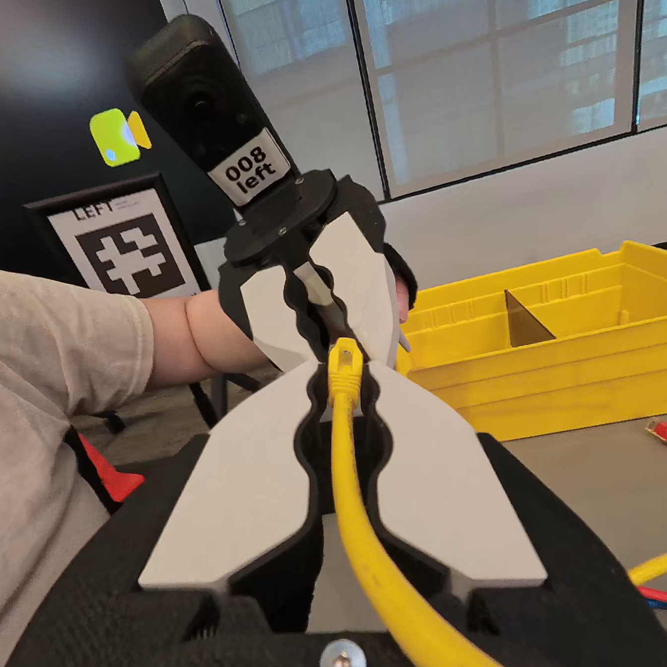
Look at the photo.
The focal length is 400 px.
[request] Looking at this photo, what's the depth of point [593, 37]? Answer in m. Answer in JSON.
[reply] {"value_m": 2.49}
[request] In this image, which is closer: point [295, 44] or point [128, 469]? Answer in JSON.
[reply] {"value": "point [128, 469]"}
[request] Point [579, 336] closer than point [408, 612]? Answer in JSON.
[reply] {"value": false}
[request] What's the z-distance of point [487, 210] from the camera? Answer in m. Answer in JSON.
[reply] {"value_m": 2.76}
[request] Estimate depth: point [6, 299]. Answer in m. Answer in JSON.
[reply] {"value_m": 0.36}
[request] Give the 3D distance separating point [408, 612] and point [128, 469]. Answer in m. Answer in JSON.
[reply] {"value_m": 2.25}
